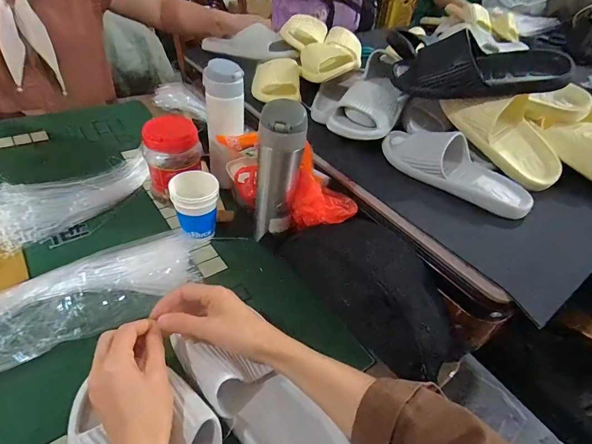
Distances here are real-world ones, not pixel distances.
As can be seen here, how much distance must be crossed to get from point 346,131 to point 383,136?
0.222 feet

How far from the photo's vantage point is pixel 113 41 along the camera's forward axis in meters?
1.20

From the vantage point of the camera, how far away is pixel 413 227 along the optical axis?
506 mm

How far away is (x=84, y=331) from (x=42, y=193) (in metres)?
0.28

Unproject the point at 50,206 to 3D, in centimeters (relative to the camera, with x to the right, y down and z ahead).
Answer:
(-40.0, -2.5, 56.8)

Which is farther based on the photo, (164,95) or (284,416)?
(164,95)

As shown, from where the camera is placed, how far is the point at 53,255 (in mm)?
533

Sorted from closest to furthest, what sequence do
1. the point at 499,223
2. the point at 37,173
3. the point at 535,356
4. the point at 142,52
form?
the point at 499,223 < the point at 37,173 < the point at 535,356 < the point at 142,52

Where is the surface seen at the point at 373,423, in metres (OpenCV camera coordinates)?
(0.068, 0.179, 0.309)

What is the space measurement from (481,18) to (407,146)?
3.238ft

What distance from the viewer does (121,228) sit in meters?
0.59

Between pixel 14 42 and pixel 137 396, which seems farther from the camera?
pixel 14 42

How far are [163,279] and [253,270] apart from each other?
0.438 ft

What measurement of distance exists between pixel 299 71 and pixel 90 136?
0.51 meters

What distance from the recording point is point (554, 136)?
605 millimetres

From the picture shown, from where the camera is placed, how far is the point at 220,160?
2.136ft

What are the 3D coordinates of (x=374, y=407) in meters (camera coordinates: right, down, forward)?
(0.069, 0.164, 0.310)

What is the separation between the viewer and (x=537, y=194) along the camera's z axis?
23.64 inches

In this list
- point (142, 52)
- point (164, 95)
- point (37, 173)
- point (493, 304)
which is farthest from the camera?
point (142, 52)

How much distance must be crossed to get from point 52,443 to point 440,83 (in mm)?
757

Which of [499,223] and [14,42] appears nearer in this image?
[499,223]

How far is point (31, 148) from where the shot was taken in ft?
2.45

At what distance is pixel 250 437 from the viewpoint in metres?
0.35
